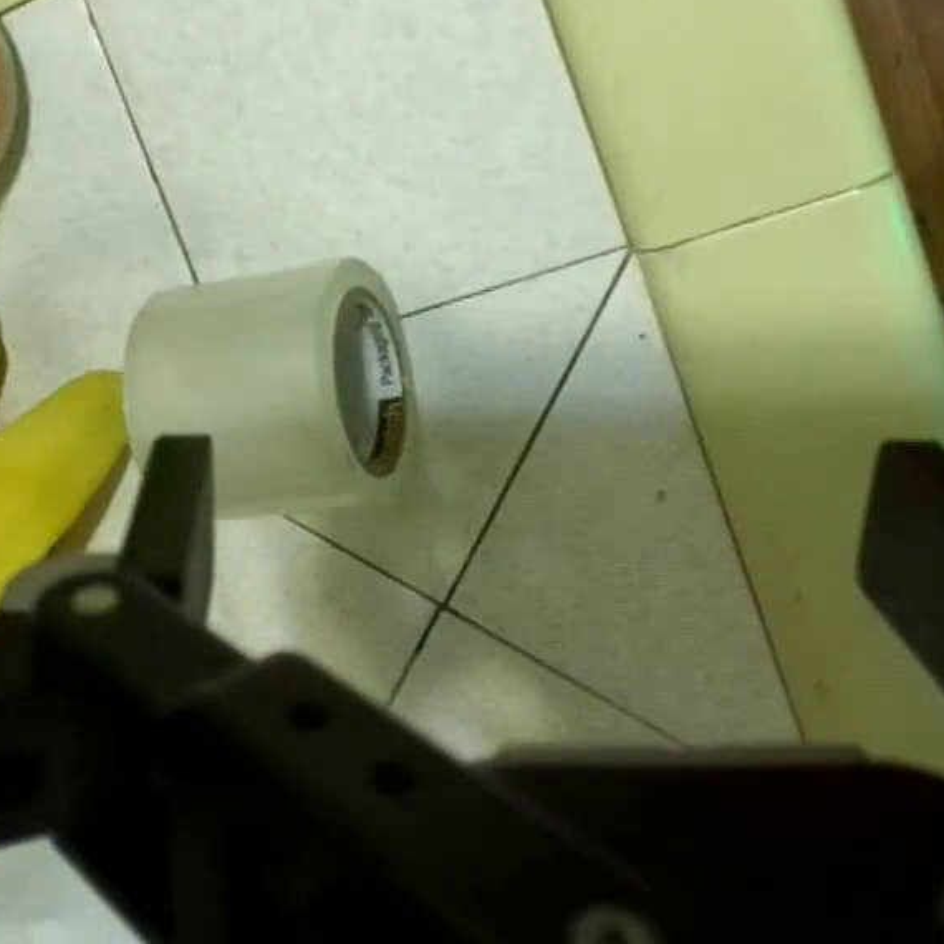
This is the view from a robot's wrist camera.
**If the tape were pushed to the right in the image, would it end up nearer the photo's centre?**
Yes.

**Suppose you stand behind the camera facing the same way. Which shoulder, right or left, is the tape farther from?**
Right.

